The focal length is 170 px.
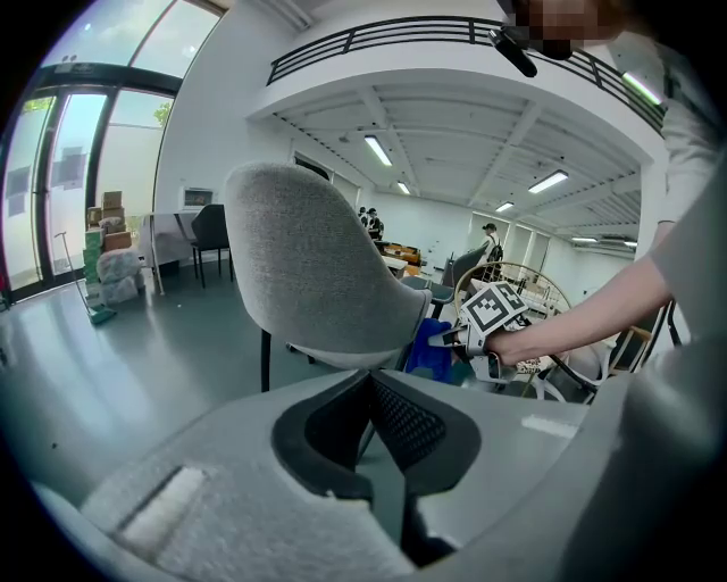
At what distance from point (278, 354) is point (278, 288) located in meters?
0.855

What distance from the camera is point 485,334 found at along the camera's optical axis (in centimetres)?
22.7

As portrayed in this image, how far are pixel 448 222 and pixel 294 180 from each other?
5.450 meters

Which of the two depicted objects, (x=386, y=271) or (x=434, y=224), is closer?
(x=386, y=271)

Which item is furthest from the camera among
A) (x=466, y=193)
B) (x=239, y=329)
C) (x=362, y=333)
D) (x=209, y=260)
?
(x=466, y=193)

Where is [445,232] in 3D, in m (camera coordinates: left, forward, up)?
(-2.366, 4.689, 1.671)

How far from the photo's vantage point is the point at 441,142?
2.287m

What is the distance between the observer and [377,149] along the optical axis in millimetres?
2534

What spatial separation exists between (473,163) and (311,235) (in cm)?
406.1

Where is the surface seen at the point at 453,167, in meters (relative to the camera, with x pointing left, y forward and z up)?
(-1.925, 3.068, 2.656)

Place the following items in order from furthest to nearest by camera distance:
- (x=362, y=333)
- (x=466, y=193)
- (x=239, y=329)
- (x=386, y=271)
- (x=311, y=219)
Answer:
(x=466, y=193) > (x=239, y=329) > (x=362, y=333) > (x=386, y=271) > (x=311, y=219)

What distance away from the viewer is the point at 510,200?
3.603 m

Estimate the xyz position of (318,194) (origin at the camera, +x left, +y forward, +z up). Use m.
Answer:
(0.049, 0.164, 0.098)

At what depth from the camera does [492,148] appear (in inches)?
75.18

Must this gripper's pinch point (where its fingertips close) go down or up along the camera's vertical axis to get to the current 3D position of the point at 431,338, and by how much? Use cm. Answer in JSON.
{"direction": "down", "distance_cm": 5.0}

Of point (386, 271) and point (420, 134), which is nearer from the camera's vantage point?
point (386, 271)

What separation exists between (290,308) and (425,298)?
0.766 ft

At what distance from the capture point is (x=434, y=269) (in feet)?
16.306

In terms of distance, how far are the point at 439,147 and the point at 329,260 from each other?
12.036 ft

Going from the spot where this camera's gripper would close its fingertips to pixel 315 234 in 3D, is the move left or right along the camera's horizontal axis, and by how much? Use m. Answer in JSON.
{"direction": "left", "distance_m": 0.064}

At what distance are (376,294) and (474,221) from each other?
570.9 cm

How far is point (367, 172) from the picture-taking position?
468.1cm

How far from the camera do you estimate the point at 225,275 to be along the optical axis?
1.757 metres

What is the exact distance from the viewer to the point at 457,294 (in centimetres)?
65.0

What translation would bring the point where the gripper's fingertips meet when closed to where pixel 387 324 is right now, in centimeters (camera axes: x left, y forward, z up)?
(-2.8, 16.0, -0.3)

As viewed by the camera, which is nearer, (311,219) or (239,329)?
(311,219)

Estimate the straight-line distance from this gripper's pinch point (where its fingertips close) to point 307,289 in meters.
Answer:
0.146
